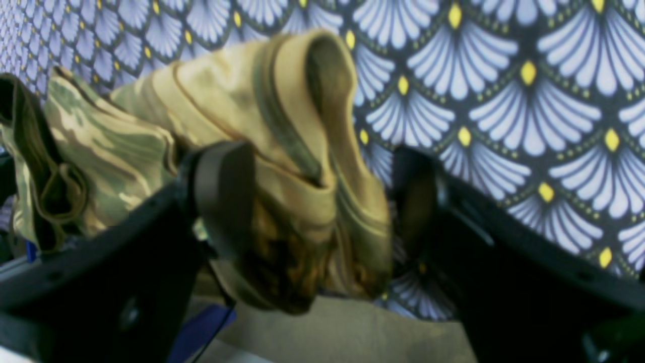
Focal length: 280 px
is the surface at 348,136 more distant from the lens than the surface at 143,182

Nope

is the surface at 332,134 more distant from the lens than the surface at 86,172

Nope

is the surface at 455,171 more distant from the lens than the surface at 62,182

Nope

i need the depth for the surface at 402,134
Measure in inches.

The surface at 402,134 sits about 4.3 in away.

